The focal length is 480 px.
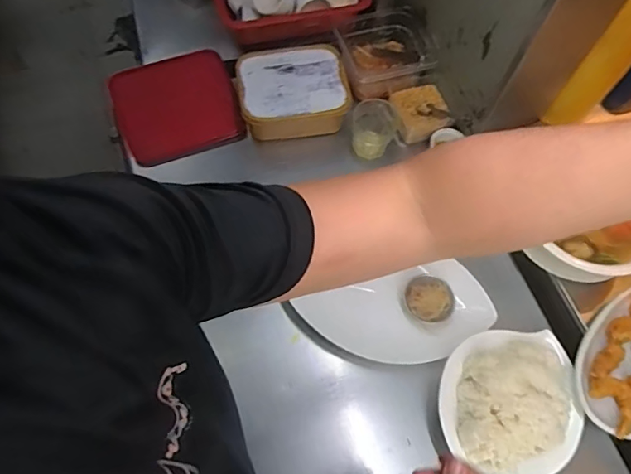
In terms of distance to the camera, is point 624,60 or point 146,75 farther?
point 146,75

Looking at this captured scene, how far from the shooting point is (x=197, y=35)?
1236mm

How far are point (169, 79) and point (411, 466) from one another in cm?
78.1

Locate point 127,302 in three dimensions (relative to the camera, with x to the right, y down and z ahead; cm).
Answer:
(-8.6, 3.0, 22.1)

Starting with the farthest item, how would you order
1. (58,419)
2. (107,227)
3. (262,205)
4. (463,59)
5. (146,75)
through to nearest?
(146,75)
(463,59)
(262,205)
(107,227)
(58,419)

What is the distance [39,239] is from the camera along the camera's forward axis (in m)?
0.207

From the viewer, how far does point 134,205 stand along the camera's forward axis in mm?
241

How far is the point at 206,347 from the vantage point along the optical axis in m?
0.319

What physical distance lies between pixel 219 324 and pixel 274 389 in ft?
0.412

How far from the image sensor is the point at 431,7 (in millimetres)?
848

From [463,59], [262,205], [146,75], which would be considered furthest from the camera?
[146,75]

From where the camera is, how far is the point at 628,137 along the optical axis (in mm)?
284

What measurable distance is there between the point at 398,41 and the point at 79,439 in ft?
2.933

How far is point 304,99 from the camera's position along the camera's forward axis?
83.8cm

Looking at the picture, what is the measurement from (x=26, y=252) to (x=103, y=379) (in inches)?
2.51

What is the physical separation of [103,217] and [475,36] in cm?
71.0

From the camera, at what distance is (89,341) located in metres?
0.209

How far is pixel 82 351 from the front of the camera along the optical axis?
20.7cm

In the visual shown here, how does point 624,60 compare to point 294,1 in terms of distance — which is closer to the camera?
point 624,60

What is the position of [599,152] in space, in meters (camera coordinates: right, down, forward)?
(0.168, -0.050, 0.286)

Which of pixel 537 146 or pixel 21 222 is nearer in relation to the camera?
pixel 21 222

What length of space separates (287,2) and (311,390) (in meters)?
0.661

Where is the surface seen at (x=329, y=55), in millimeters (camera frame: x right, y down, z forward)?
(26, -325, 868)
